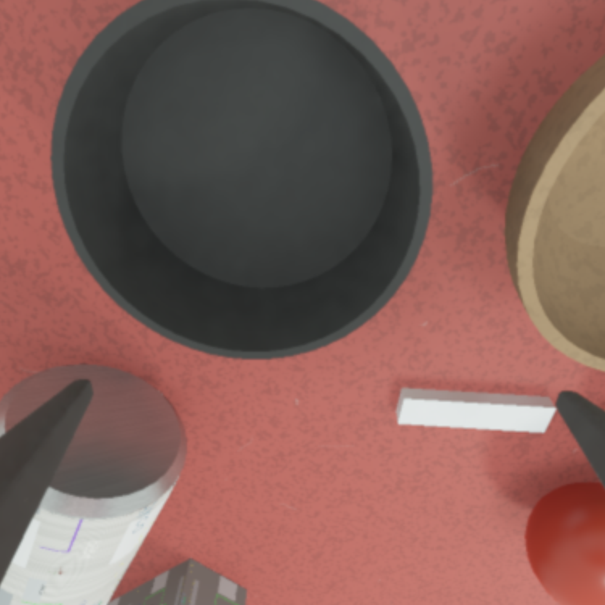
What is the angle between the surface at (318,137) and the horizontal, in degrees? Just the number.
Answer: 0
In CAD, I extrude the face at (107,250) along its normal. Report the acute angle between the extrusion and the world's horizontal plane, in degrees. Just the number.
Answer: 1
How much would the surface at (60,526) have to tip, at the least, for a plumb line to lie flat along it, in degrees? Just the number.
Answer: 86
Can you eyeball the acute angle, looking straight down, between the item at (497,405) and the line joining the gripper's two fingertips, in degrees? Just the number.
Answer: 1
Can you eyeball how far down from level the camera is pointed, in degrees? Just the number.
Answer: 59
